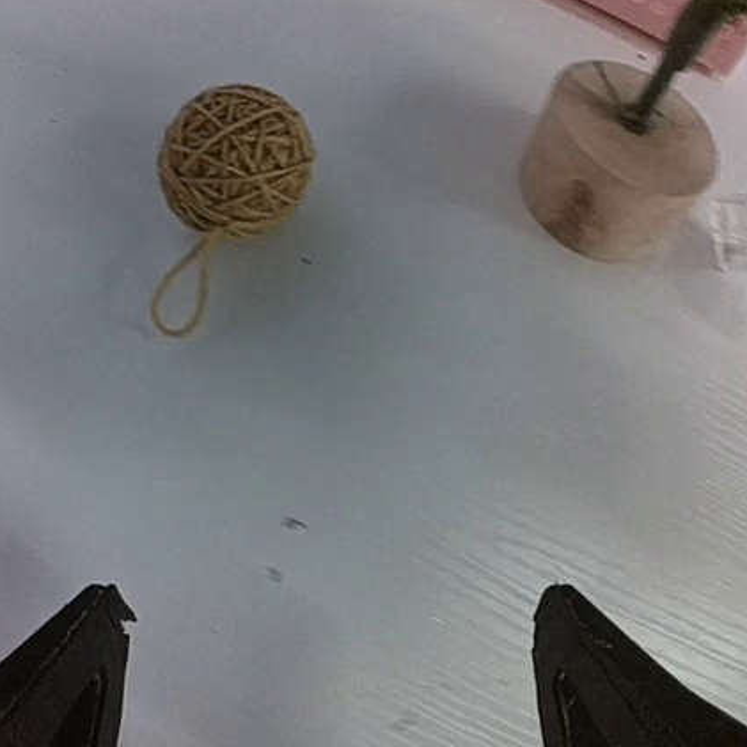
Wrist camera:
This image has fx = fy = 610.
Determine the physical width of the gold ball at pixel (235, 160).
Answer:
Around 5.0 centimeters
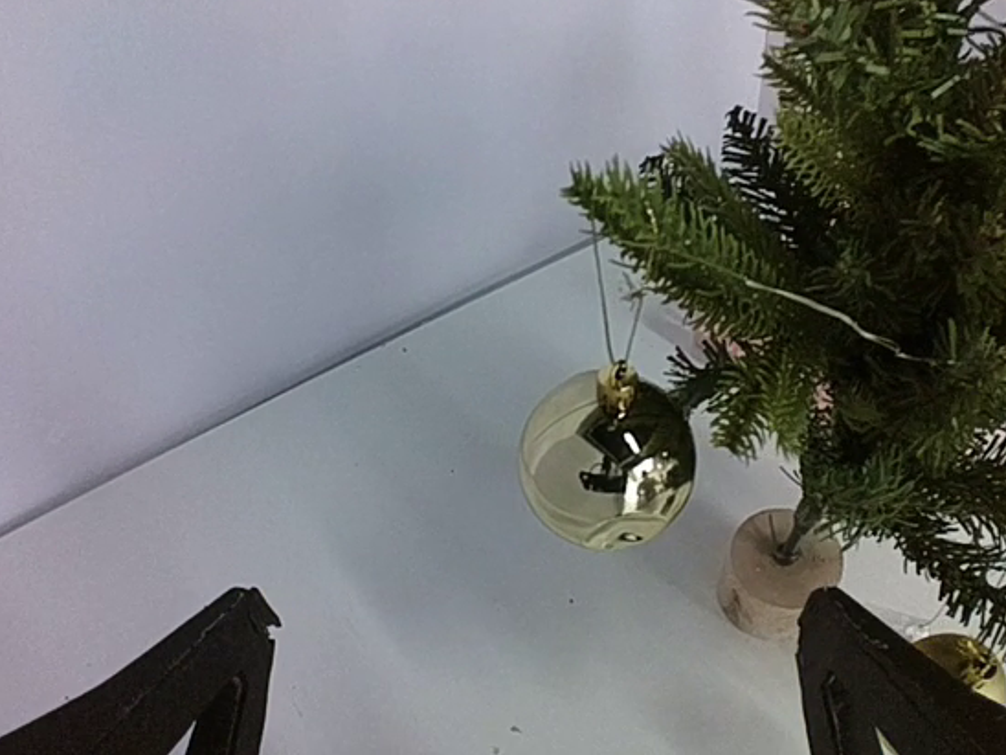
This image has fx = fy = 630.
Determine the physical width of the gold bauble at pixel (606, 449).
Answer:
Around 5.4 centimeters
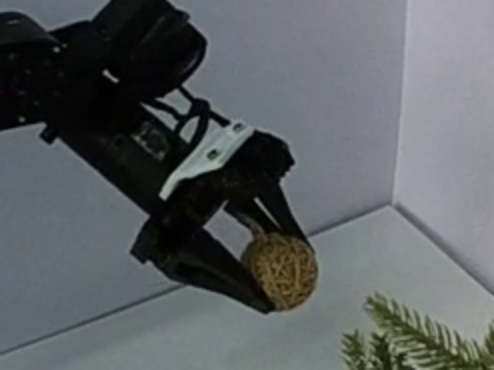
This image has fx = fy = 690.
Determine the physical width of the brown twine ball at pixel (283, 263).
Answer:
Around 4.2 centimeters
